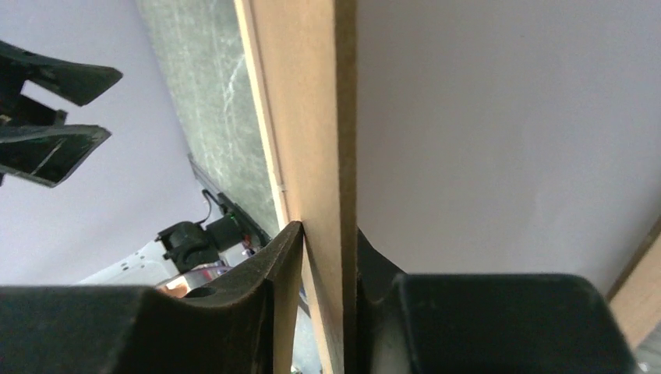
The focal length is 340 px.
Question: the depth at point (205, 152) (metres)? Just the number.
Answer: 0.715

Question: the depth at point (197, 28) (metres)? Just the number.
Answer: 0.450

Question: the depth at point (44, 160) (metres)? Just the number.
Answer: 0.318

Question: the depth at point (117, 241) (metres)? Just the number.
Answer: 0.834

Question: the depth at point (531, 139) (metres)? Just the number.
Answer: 0.175

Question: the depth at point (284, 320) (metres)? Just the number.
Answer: 0.101

